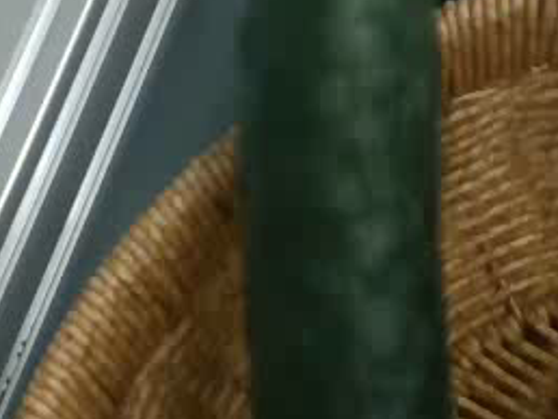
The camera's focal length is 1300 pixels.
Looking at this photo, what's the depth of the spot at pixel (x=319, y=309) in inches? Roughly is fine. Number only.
9
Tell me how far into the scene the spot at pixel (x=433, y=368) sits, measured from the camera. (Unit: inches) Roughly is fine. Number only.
9
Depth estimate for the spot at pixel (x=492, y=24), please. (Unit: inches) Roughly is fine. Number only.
11
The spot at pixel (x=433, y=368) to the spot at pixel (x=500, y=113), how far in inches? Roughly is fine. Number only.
3
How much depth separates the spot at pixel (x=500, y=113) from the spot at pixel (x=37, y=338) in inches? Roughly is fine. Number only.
7
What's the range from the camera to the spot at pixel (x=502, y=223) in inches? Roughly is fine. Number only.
12
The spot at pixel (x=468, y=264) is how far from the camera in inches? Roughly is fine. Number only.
12
